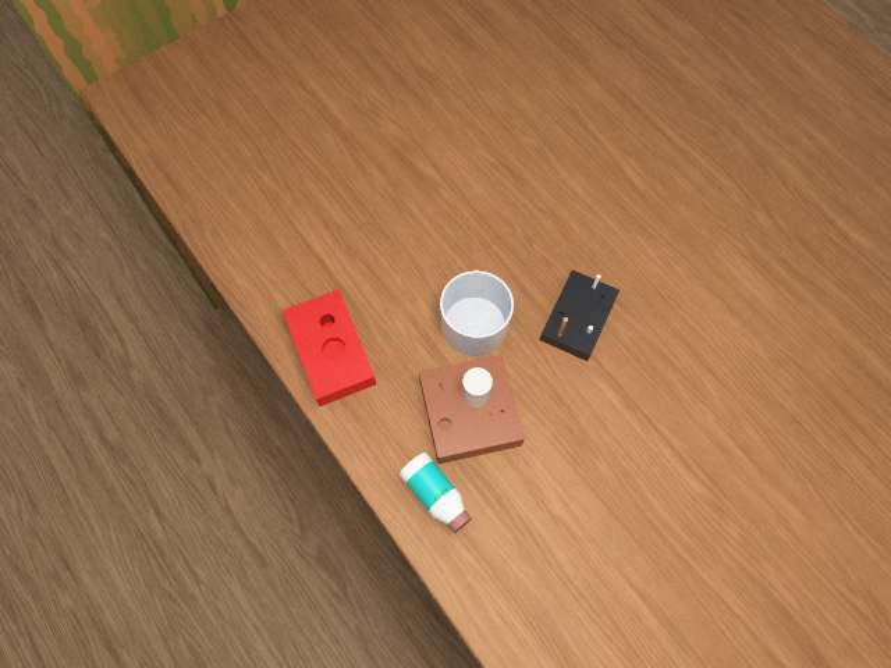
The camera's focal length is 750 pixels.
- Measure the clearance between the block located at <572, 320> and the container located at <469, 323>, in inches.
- About 1.9 inches
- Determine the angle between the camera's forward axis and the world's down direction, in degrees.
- About 23 degrees
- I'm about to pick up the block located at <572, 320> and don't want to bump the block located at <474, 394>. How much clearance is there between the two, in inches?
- About 2.7 inches
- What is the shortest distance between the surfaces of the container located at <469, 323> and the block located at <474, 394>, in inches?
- About 0.6 inches
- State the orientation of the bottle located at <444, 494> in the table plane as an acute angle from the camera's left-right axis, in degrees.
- About 51 degrees
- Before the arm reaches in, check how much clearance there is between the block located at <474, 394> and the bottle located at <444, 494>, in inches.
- About 0.2 inches
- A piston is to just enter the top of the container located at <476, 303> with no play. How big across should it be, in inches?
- About 3.7 inches
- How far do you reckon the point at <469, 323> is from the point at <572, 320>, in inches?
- About 5.9 inches
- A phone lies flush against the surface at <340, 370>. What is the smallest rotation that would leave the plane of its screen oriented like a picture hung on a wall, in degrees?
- About 90 degrees
